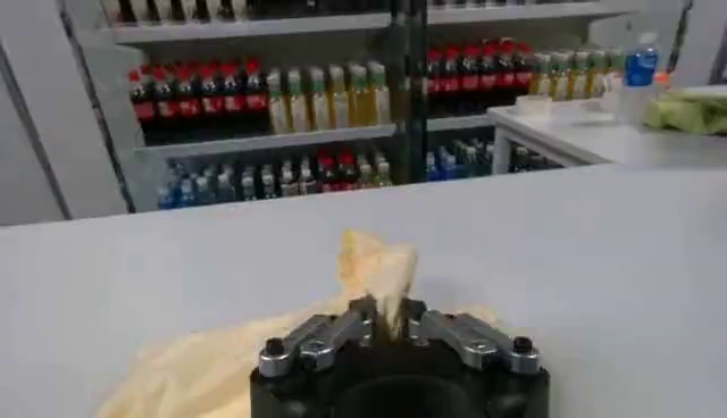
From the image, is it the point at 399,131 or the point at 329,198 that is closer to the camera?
the point at 329,198

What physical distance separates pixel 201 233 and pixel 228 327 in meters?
0.222

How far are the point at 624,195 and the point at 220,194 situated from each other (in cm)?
121.1

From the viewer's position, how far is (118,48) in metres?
1.217

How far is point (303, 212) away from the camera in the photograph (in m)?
0.562

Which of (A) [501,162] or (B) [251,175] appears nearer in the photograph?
(A) [501,162]

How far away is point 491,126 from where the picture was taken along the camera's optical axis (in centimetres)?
157.0

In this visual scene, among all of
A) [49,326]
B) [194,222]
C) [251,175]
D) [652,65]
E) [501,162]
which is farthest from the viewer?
[251,175]

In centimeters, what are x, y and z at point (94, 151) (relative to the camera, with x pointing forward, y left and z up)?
(179.4, 130.2, 30.0)

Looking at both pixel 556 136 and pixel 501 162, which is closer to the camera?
pixel 556 136

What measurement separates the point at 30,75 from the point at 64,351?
1.923m

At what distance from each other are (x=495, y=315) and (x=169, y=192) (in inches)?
51.28

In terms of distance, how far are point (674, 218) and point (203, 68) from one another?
1.304 meters

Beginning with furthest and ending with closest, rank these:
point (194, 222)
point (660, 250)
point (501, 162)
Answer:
point (501, 162)
point (194, 222)
point (660, 250)

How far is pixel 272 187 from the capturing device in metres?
1.378

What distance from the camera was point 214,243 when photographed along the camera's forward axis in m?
0.493

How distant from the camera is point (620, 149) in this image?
2.529ft

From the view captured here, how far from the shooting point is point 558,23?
1638mm

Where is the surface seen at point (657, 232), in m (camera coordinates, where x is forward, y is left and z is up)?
(0.459, -0.362, -0.023)

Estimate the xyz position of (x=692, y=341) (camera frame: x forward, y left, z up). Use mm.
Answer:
(302, -266, -103)

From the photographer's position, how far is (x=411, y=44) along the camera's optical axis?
3.834 ft

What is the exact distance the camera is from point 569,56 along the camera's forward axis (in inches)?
54.86

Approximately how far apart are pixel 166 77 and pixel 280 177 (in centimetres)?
49.9
